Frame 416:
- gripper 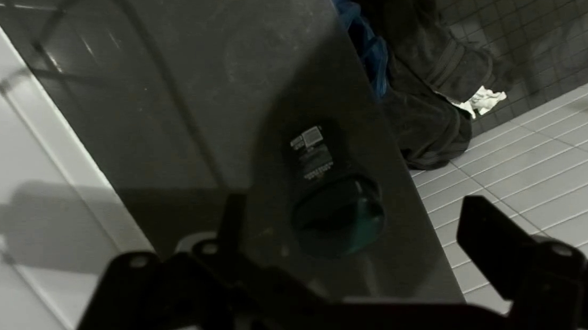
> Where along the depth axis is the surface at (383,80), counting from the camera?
Depth: 91.9 centimeters.
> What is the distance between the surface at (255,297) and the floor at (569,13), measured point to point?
Somewhere around 146.7 centimeters.
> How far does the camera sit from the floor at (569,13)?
About 119.5 centimeters.
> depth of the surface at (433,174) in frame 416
Estimated at 120.9 centimeters.
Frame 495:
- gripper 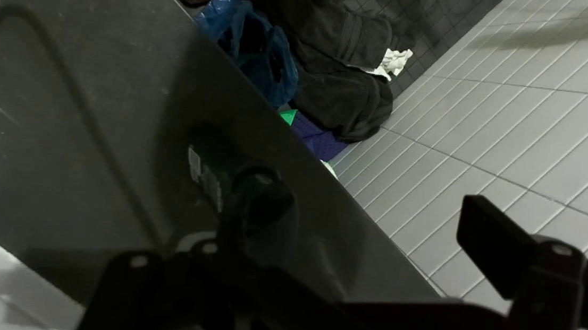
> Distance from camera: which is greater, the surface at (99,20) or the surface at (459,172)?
It's the surface at (459,172).
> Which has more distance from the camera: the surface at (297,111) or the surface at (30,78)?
It would be the surface at (297,111).
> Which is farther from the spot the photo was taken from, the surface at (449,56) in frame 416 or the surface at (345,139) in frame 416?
The surface at (449,56) in frame 416 is the farther one.
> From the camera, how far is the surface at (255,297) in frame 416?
About 8.7 centimeters from the camera.
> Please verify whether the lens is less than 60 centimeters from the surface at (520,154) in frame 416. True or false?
false
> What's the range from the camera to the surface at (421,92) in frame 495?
The surface at (421,92) in frame 495 sits about 124.4 centimeters away.
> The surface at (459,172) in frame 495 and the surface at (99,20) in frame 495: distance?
78.0 centimeters
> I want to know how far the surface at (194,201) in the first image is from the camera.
Approximately 31.2 centimeters.
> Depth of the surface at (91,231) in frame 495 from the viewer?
It's 28.7 centimeters away.
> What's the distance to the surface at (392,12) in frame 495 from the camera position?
126.0 centimeters.
